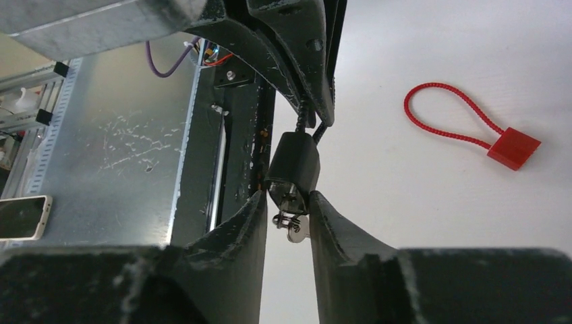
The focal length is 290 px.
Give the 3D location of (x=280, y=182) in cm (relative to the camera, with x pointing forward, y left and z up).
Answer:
(13.5, 0.4, -0.9)

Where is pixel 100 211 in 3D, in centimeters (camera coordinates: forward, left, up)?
(48.1, 31.5, -8.2)

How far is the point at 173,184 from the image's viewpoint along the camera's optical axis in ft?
1.450

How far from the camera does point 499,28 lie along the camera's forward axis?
343 mm

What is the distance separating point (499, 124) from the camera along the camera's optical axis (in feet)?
1.019

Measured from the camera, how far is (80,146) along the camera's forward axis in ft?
1.825

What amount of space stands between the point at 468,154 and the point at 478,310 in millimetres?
333

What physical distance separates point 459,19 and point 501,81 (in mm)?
101

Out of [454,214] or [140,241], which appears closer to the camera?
[454,214]

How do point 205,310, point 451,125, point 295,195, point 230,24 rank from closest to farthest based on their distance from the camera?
point 205,310, point 230,24, point 295,195, point 451,125

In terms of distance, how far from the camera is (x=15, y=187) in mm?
593

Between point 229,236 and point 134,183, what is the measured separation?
0.449m

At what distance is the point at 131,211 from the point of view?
0.455 m

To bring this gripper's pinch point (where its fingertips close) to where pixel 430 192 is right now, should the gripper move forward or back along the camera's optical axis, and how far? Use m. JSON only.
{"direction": "forward", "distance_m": 0.165}

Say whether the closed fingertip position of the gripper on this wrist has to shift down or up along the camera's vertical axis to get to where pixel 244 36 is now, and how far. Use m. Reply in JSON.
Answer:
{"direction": "up", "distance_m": 0.069}

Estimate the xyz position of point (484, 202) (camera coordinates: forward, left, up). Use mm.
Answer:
(293, -200, -41)

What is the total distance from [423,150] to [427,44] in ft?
0.479

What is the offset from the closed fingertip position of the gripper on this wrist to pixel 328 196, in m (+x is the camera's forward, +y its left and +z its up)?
(0.205, -0.050, -0.024)

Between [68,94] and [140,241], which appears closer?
[140,241]

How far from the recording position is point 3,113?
0.678 meters

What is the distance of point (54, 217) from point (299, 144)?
0.578 meters

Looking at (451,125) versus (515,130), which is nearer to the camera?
(515,130)

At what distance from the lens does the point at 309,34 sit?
0.116 metres

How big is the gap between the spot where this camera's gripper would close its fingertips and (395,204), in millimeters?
213

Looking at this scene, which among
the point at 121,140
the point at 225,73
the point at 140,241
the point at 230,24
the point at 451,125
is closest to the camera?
the point at 230,24

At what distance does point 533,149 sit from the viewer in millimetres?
277

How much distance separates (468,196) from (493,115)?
0.096 meters
